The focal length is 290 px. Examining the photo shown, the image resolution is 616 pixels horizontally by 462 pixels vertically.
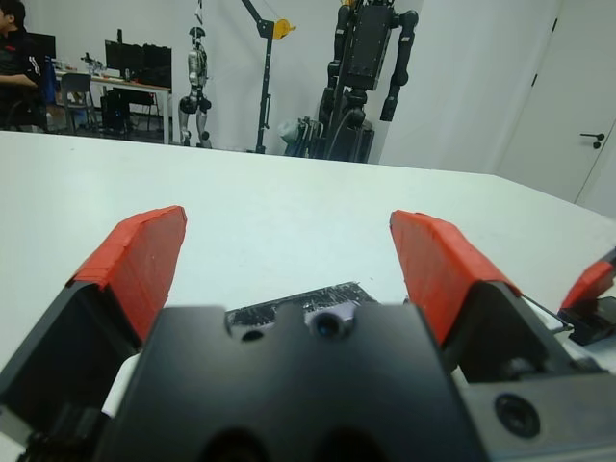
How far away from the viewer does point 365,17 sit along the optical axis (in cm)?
155.0

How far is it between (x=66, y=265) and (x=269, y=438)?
0.24 meters

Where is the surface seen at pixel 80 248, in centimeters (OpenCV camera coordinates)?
(-17.0, 0.5, 23.5)

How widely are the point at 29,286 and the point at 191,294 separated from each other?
10.0cm

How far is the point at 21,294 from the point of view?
176mm

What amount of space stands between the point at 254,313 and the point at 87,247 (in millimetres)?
174

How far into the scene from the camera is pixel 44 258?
0.703ft

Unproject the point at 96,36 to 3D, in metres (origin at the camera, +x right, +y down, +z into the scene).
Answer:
(-1.880, -2.008, 2.768)

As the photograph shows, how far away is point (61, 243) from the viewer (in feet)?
0.78

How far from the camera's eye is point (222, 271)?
241mm

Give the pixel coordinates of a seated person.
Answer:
(15, 59)

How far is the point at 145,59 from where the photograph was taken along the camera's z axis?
269.3 cm

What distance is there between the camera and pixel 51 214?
0.28m

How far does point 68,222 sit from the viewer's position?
27.0 centimetres
